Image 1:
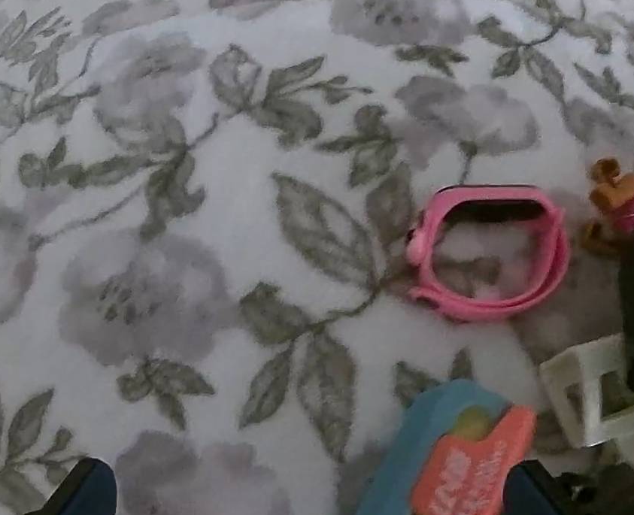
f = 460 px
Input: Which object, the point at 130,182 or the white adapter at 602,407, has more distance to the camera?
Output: The point at 130,182
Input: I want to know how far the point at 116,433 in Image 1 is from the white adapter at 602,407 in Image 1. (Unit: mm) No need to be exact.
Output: 179 mm
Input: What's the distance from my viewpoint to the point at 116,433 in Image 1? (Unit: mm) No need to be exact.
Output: 152 mm
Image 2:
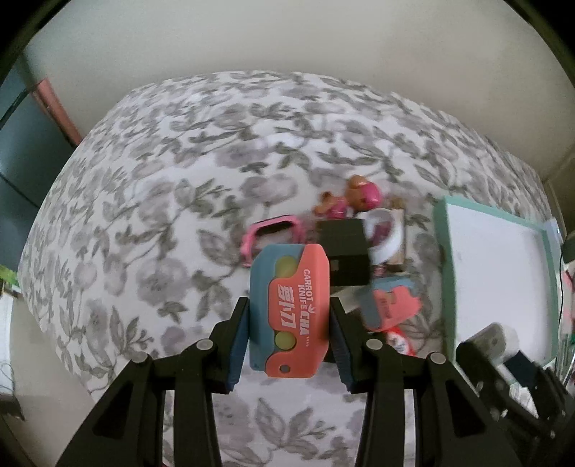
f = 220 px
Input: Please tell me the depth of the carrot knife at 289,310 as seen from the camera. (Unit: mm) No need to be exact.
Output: 102 mm
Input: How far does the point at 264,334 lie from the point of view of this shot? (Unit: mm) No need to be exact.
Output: 101 mm
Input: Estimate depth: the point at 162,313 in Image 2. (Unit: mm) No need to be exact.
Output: 206 mm
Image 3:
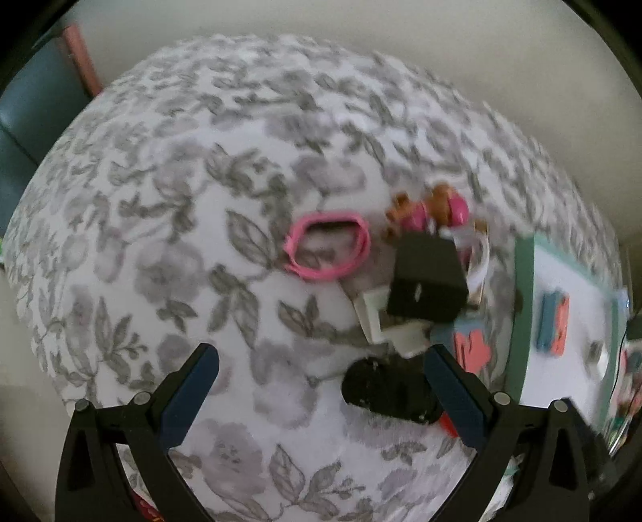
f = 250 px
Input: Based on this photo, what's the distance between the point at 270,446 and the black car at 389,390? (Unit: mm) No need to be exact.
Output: 97 mm
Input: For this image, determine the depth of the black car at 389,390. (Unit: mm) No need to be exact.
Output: 143 mm
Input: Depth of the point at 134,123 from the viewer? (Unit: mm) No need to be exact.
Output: 234 mm
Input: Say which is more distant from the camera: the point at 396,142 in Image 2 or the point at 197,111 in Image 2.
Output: The point at 197,111 in Image 2
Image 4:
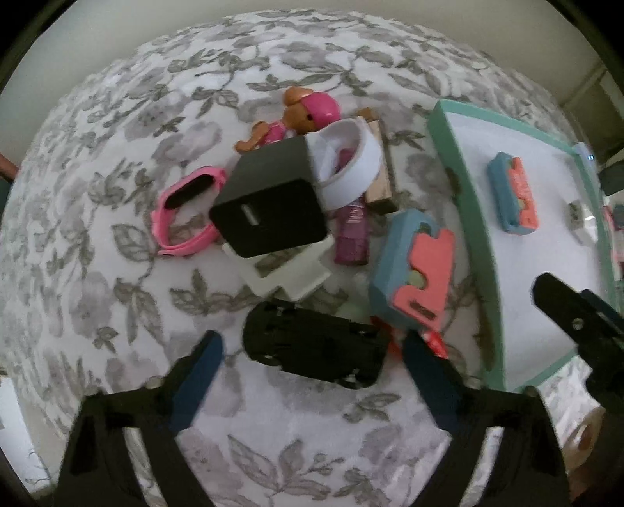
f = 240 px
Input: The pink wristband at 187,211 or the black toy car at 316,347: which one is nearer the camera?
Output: The black toy car
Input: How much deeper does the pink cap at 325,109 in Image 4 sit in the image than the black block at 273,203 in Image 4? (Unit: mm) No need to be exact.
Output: 48 mm
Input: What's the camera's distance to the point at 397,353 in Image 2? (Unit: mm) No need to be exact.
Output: 66 mm
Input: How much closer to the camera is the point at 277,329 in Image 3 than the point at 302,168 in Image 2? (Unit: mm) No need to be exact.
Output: 93 mm
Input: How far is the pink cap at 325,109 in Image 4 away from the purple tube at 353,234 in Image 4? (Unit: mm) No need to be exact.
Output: 86 mm
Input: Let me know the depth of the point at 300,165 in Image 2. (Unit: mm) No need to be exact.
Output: 268 mm
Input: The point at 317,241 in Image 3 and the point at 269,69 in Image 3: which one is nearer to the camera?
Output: The point at 317,241 in Image 3
